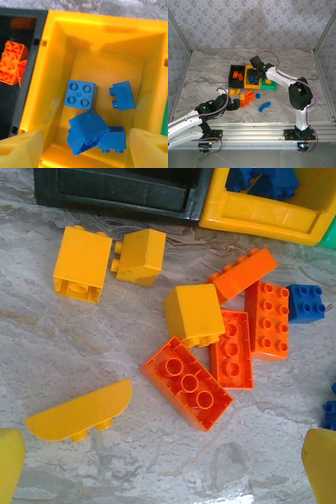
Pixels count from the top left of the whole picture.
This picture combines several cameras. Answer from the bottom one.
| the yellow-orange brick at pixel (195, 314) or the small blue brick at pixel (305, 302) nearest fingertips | yellow-orange brick |
